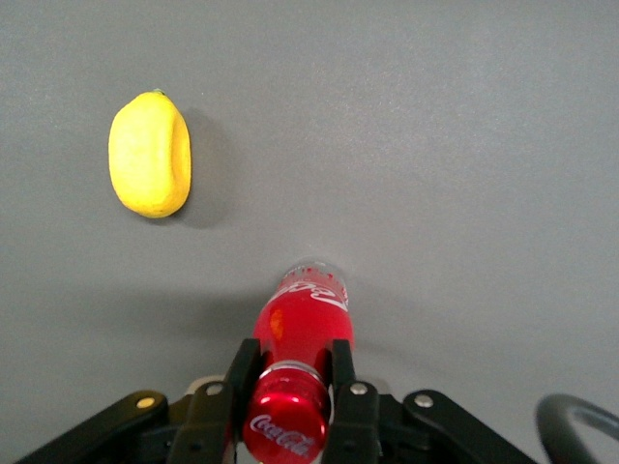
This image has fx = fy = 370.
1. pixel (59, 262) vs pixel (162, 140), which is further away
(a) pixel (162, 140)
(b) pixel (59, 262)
(b) pixel (59, 262)
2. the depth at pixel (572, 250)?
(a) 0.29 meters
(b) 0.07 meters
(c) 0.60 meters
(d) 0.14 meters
(a) 0.29 meters
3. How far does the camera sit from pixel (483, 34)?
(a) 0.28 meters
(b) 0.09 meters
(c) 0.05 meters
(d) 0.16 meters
(a) 0.28 meters
